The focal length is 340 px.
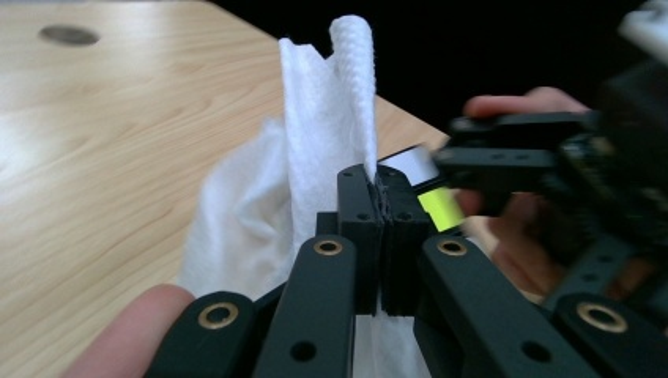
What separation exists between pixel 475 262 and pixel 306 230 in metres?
0.093

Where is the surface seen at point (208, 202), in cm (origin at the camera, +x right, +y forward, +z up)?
(-8.1, 22.1, -0.9)

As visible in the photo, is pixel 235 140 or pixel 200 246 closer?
pixel 200 246

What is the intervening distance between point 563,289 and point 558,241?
0.204ft

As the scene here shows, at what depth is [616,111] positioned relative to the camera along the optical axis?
119mm

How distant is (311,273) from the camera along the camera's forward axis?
2.59 inches

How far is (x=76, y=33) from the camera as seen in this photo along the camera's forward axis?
0.359 metres

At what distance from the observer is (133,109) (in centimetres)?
29.3

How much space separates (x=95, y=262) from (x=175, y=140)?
123mm

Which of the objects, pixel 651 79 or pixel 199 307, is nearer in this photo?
pixel 199 307

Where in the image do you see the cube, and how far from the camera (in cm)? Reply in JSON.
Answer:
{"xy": [440, 210], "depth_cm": 12.9}

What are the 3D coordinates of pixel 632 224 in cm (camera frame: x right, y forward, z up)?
(10.8, 12.2, -1.3)

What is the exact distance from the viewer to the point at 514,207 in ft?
0.595

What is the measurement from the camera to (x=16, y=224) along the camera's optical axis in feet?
0.616

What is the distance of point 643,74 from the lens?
112mm

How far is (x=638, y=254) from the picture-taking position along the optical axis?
0.402ft

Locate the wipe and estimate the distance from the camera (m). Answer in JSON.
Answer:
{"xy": [315, 158], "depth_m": 0.161}

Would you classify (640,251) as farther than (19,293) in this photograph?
No

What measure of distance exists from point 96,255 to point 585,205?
0.787ft
